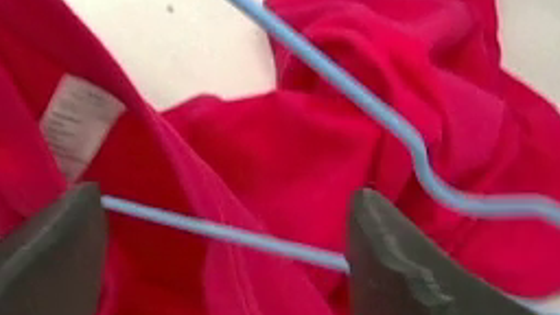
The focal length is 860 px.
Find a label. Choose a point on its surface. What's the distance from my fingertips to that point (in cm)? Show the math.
Where the fingertips would meet: at (222, 211), depth ≈ 14.9 cm
Label: at (79, 114), depth ≈ 26.7 cm
Ahead = object depth - fingertip depth = 26.7 - 14.9 = 11.8 cm
Right of the fingertips ≈ -4.9 cm
Down from the fingertips ≈ -1.7 cm
Total distance = √(ahead² + right² + down²) = √(11.8² + (-4.9)² + (-1.7)²) = 12.9 cm
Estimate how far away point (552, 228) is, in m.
0.423
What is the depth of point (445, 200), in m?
0.412
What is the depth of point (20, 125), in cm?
26.6
